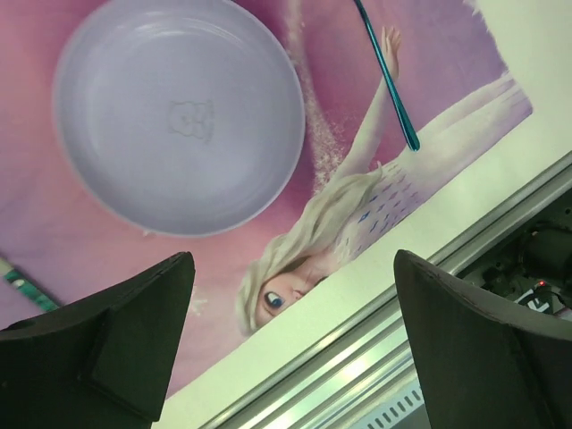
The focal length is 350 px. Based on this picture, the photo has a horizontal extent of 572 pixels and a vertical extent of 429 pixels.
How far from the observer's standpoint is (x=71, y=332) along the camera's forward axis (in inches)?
2.75

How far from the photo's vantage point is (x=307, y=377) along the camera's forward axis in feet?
1.278

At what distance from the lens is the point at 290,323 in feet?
1.215

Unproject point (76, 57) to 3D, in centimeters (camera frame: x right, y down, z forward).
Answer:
(-17.7, -13.0, 28.5)

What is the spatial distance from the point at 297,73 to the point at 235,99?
61mm

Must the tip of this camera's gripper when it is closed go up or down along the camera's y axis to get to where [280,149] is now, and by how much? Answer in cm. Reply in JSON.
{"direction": "up", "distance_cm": 8.0}

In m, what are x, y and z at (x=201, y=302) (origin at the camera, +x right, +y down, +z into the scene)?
(-0.089, 0.087, 0.346)

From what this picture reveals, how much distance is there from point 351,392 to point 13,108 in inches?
17.12

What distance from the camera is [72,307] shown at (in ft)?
0.291

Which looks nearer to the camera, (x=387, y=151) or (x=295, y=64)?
(x=295, y=64)

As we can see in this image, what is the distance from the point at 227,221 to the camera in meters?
0.327

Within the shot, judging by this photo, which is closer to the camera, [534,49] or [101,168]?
[101,168]

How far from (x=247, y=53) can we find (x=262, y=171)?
10.5 cm

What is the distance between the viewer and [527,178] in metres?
0.386

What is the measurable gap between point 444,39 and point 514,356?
35.0cm

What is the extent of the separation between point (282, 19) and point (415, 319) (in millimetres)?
284

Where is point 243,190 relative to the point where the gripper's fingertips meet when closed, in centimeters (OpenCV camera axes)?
(-4.5, -4.2, 17.8)

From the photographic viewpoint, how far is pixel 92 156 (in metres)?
0.302

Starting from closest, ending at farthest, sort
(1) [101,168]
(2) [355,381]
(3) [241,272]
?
(1) [101,168], (3) [241,272], (2) [355,381]

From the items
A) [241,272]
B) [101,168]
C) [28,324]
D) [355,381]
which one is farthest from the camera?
[355,381]

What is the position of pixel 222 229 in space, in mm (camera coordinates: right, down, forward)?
(-62, 13, 318)

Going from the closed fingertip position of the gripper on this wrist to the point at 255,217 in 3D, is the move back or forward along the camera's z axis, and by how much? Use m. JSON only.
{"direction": "forward", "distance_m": 0.189}

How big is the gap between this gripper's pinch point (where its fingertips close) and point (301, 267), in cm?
20.8

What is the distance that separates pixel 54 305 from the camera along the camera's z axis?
31.9 cm

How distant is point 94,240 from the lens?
0.315 meters

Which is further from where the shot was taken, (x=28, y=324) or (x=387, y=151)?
(x=387, y=151)

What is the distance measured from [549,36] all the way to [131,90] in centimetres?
41.4
